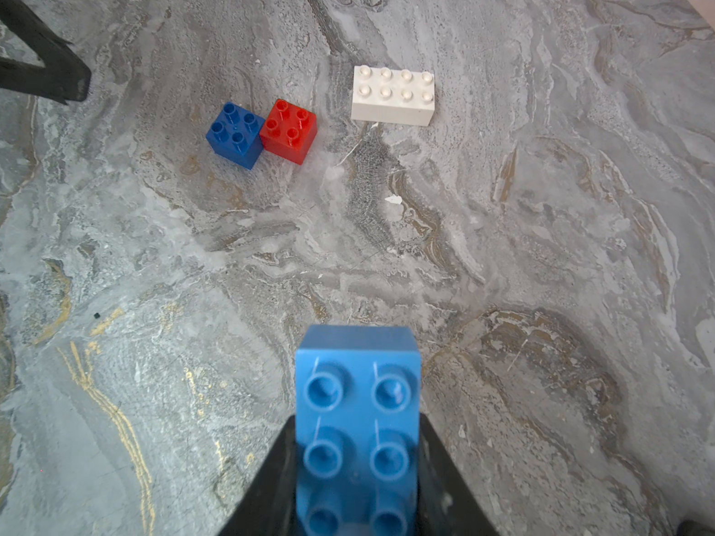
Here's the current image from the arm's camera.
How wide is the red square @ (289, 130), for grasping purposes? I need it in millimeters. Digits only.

35

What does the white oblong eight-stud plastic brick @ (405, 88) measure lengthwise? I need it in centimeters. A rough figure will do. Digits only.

6

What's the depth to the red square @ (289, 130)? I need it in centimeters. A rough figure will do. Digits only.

22

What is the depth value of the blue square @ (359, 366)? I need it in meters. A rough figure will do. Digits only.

0.08

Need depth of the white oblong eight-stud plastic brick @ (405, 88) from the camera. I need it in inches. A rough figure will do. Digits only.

9

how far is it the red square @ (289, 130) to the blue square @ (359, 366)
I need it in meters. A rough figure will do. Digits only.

0.19

